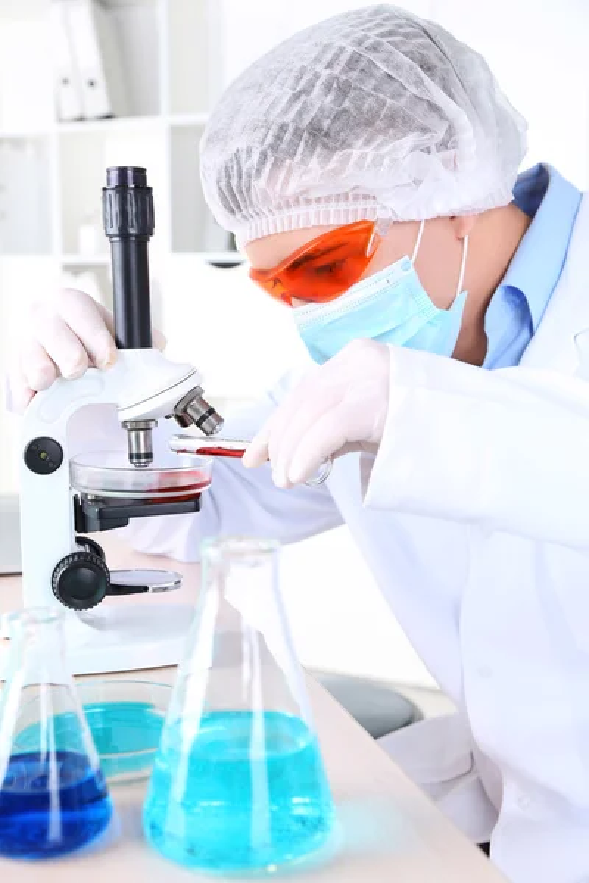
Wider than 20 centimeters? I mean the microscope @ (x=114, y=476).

No

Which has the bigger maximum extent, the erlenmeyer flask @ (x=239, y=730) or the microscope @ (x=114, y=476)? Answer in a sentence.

The bigger of the two, the erlenmeyer flask @ (x=239, y=730) or the microscope @ (x=114, y=476), is the microscope.

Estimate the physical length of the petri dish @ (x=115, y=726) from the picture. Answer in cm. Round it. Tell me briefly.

The estimated length of the petri dish @ (x=115, y=726) is 8 centimeters.

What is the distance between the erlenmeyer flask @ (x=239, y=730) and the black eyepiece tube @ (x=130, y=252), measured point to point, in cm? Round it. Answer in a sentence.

The vector from the erlenmeyer flask @ (x=239, y=730) to the black eyepiece tube @ (x=130, y=252) has a length of 35 centimeters.

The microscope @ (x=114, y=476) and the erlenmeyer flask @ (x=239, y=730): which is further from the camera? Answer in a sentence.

Looking at the microscope @ (x=114, y=476) and the erlenmeyer flask @ (x=239, y=730), the one further back is the microscope.

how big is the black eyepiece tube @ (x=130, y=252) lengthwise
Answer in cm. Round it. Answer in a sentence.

Tip to tip, the black eyepiece tube @ (x=130, y=252) measures about 11 centimeters.

